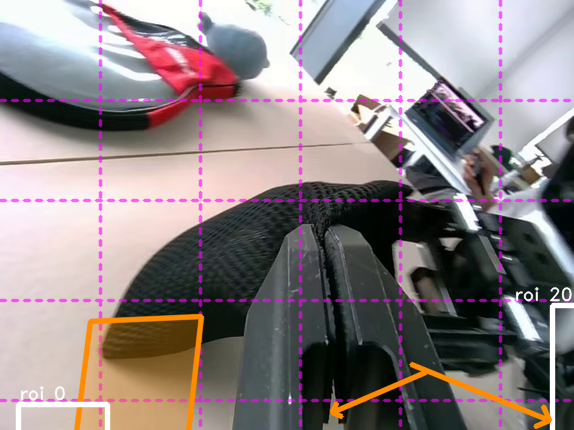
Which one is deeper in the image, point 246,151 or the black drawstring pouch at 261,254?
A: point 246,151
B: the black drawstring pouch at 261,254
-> A
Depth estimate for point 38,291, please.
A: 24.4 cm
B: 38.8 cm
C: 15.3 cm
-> C
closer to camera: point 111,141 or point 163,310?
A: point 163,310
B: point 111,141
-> A
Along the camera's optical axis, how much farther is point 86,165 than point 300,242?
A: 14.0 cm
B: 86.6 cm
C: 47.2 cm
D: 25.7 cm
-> A
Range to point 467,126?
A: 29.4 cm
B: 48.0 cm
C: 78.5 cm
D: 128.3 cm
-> D
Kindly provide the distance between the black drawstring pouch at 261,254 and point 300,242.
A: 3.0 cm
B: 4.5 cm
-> A
